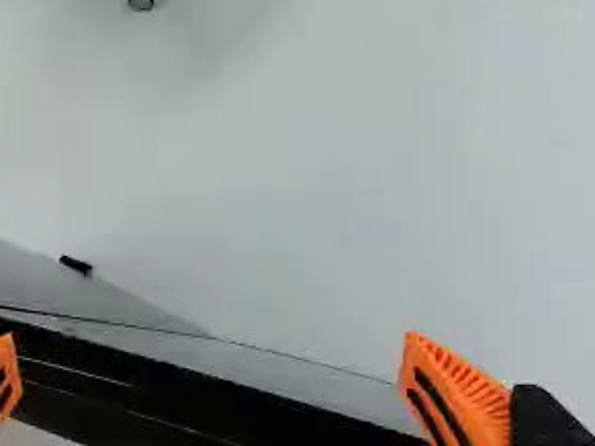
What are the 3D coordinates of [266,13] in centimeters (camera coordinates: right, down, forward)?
(-7.7, -49.9, 118.0)

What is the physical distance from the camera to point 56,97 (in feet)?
3.846

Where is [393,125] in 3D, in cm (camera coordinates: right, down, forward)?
(19.3, -20.3, 107.8)

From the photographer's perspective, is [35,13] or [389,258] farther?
[35,13]

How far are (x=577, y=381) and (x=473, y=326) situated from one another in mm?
182

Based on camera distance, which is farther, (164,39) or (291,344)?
(164,39)

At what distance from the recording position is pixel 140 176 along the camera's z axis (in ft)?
3.586

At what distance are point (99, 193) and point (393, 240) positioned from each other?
662 millimetres

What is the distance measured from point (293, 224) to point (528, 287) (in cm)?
44.3

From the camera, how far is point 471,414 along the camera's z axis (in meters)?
0.143

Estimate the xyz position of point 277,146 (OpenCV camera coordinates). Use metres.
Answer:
(-0.048, -0.169, 1.086)

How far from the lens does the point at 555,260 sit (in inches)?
38.67

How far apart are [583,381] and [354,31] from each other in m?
0.819

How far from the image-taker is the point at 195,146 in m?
1.103

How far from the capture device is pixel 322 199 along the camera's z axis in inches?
41.22

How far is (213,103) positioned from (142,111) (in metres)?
0.178

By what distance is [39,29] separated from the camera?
4.045 ft

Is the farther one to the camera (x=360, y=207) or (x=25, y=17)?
(x=25, y=17)

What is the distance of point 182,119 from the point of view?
1.123 metres

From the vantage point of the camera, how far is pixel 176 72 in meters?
1.159

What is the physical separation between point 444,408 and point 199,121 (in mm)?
1042
